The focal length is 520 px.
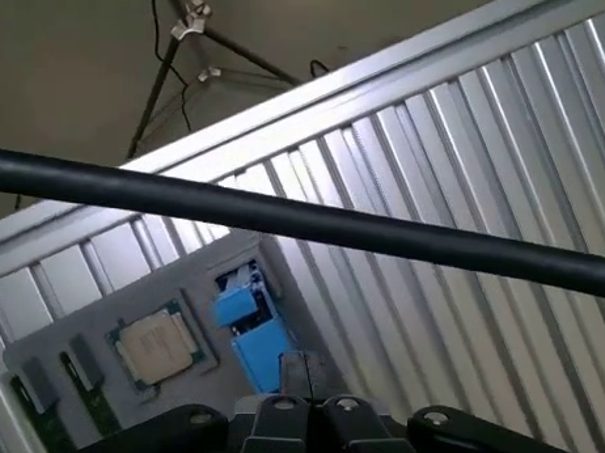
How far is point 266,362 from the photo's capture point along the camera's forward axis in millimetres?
200

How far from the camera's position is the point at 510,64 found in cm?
37.6

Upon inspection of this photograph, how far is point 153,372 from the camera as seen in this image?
1.112 feet

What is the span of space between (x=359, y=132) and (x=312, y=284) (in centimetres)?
11.1

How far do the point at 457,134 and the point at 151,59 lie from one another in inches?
39.12

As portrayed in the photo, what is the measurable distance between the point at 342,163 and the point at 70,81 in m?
1.034

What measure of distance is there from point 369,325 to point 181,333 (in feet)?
0.434

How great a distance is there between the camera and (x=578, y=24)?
1.228 ft

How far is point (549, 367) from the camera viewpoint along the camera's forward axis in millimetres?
381

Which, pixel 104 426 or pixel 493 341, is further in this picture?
pixel 493 341

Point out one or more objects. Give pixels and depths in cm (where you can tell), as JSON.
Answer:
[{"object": "disk", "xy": [246, 331], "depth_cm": 20.1}, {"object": "blurred black cable", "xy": [238, 208]}]

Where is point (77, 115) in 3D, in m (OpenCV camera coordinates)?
(-0.526, -0.260, 1.174)

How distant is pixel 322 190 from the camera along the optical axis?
0.363 m

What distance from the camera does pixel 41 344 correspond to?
342 mm

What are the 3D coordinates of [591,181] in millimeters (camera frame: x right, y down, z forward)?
(204, -32, 378)

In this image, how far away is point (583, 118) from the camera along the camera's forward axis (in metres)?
0.376

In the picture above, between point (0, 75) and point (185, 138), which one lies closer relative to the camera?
point (185, 138)

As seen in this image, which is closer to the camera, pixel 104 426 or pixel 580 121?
pixel 104 426
